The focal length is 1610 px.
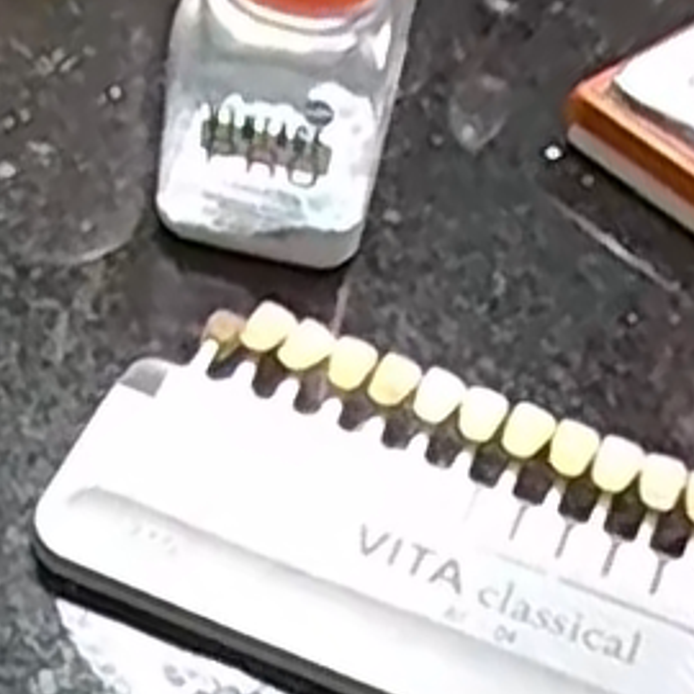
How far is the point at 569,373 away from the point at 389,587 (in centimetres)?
7.1

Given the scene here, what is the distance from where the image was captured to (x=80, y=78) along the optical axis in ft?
1.166

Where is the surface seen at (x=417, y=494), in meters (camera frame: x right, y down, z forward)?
(0.012, 0.026, 0.283)

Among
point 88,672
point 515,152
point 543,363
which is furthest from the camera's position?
point 515,152

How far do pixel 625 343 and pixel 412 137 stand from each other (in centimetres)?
6.8

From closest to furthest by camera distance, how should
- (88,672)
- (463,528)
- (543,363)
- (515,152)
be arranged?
(88,672)
(463,528)
(543,363)
(515,152)

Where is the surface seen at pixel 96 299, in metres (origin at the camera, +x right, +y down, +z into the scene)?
(-0.048, -0.009, 0.310)

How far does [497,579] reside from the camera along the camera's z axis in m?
0.271

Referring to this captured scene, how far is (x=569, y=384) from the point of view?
0.314 metres

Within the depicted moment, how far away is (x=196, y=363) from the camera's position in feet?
0.973

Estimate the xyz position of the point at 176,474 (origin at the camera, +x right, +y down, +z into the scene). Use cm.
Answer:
(-3.0, 2.2, 27.8)

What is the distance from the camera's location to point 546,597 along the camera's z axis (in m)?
0.270

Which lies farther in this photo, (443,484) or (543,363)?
(543,363)

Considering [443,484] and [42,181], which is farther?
[42,181]

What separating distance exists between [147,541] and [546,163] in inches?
5.52

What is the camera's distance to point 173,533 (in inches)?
10.56

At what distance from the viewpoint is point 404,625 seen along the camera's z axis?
0.262 metres

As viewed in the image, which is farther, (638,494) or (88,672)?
(638,494)

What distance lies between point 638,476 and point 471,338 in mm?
47

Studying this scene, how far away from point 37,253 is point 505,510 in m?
0.105

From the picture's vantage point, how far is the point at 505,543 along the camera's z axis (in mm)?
277

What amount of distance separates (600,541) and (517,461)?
0.020 metres

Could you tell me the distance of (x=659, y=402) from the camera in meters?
0.314
